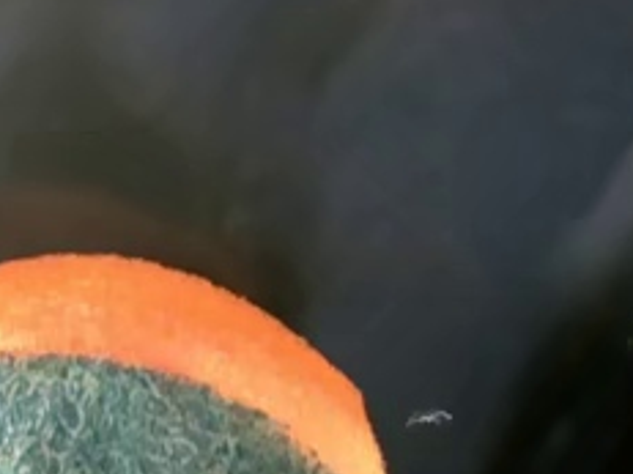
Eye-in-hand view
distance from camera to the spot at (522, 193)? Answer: Roughly 14.5 centimetres.
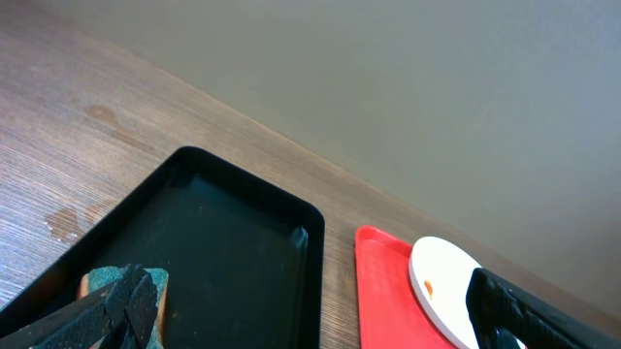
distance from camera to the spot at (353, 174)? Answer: Roughly 64.4 centimetres.
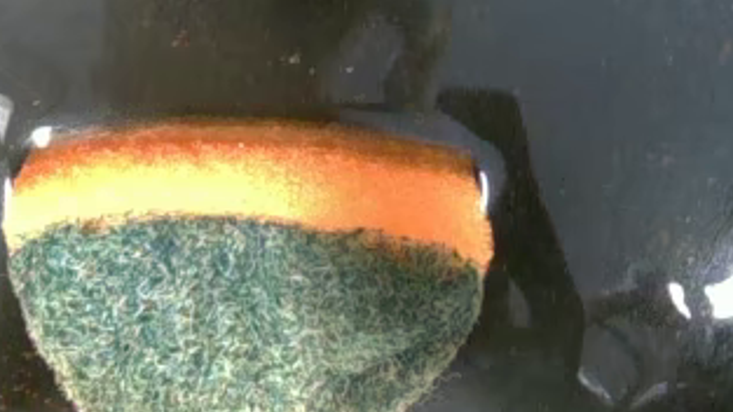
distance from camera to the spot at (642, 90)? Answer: Roughly 10.8 centimetres.
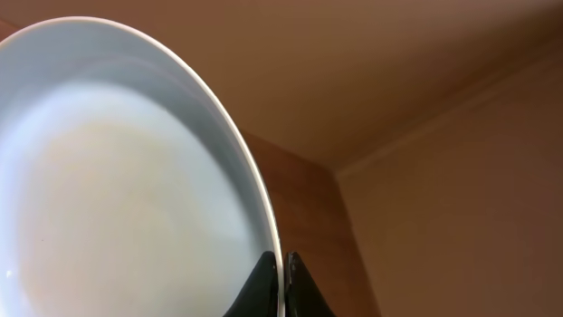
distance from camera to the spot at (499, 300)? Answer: Roughly 57.3 centimetres.
